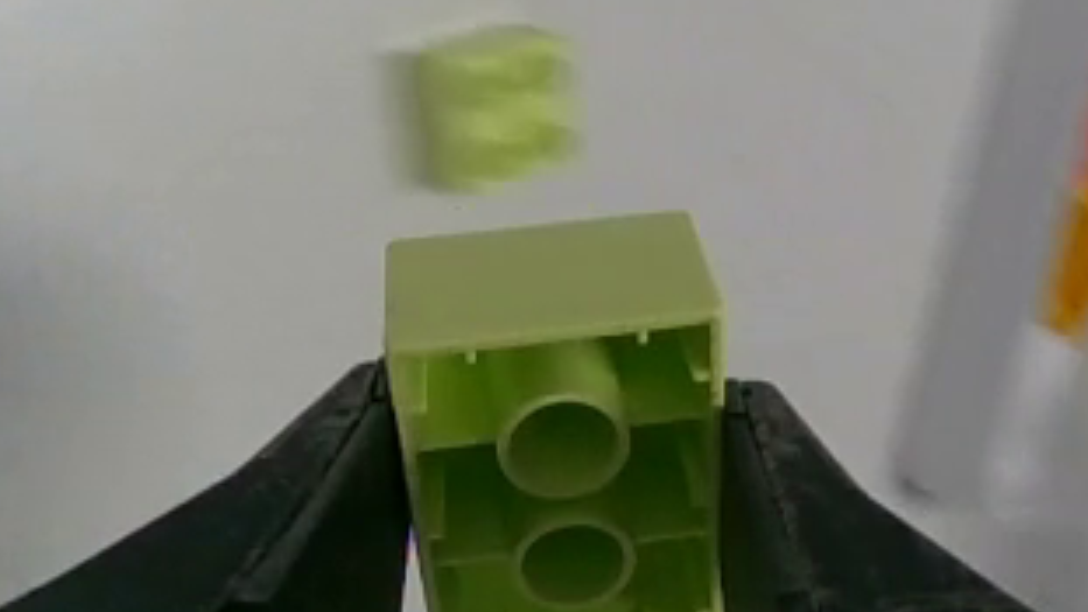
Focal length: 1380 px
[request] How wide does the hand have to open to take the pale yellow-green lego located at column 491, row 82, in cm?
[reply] 3.5
